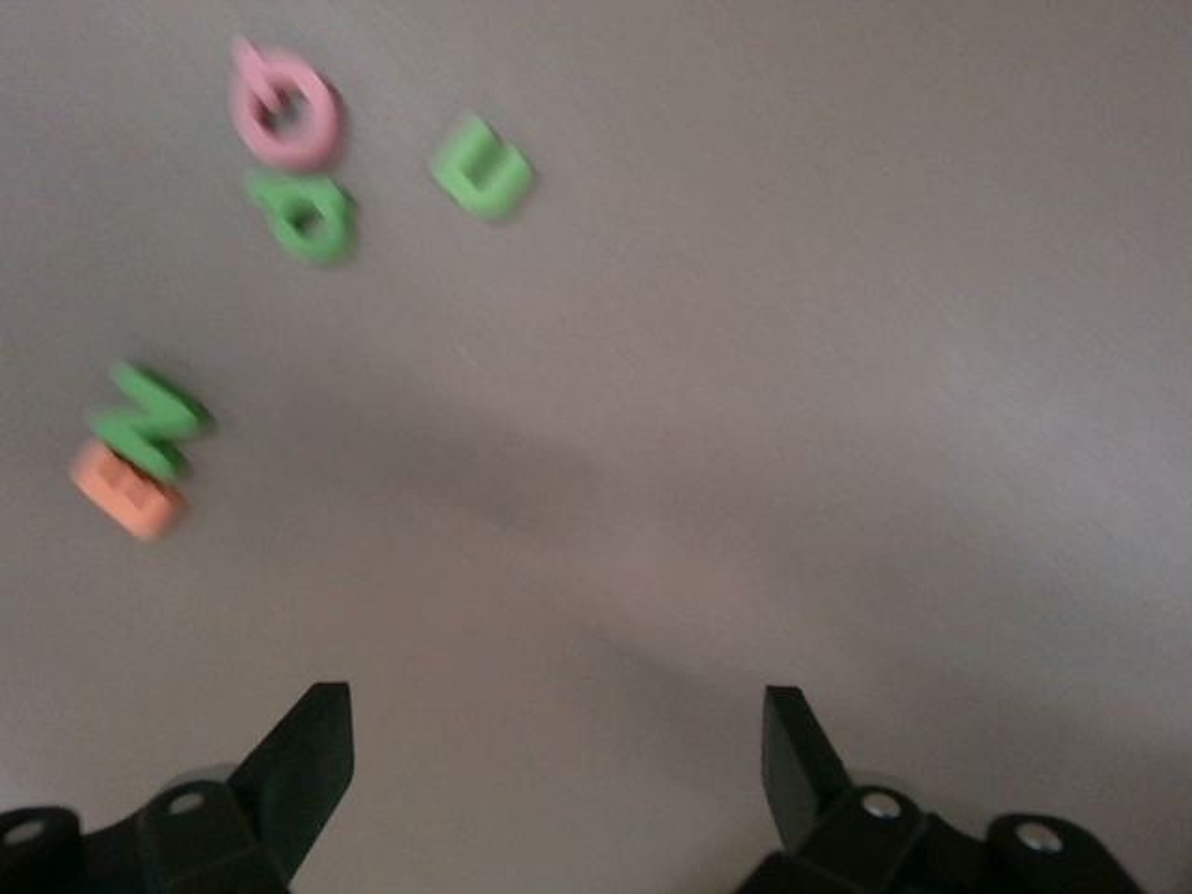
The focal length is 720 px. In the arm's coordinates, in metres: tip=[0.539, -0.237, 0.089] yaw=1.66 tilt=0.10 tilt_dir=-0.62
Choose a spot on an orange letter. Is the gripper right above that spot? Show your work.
Orange letter: at (129, 488)
Going straight down, the gripper lands at: (590, 583)
Error right in the image: about -0.167 m
Error up in the image: about 0.037 m
Image right, in the arm's axes = (cos(yaw), sin(yaw)) = (cos(1.66), sin(1.66)) = (-0.089, 0.996)
Image up, in the arm's axes = (-sin(yaw), cos(yaw)) = (-0.996, -0.089)
Move = error right * image right + error up * image up = -0.167 * (-0.089, 0.996) + 0.037 * (-0.996, -0.089) = (-0.022, -0.170) m
New position = tip + move = (0.539, -0.237) + (-0.022, -0.170) = (0.517, -0.407) m
Length of the move = sqrt((-0.022)^2 + (-0.170)^2) = 0.171 m
Lined up (within 0.02 m)? 0.171 >= 0.02, so no
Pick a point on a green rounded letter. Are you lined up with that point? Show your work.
Green rounded letter: at (308, 213)
Going straight down, the gripper lands at: (590, 583)
Error right in the image: about -0.092 m
Error up in the image: about 0.131 m
Image right, in the arm's axes = (cos(yaw), sin(yaw)) = (cos(1.66), sin(1.66)) = (-0.089, 0.996)
Image up, in the arm's axes = (-sin(yaw), cos(yaw)) = (-0.996, -0.089)
Move = error right * image right + error up * image up = -0.092 * (-0.089, 0.996) + 0.131 * (-0.996, -0.089) = (-0.122, -0.103) m
New position = tip + move = (0.539, -0.237) + (-0.122, -0.103) = (0.417, -0.340) m
Length of the move = sqrt((-0.122)^2 + (-0.103)^2) = 0.160 m
Lined up (within 0.02 m)? 0.160 >= 0.02, so no
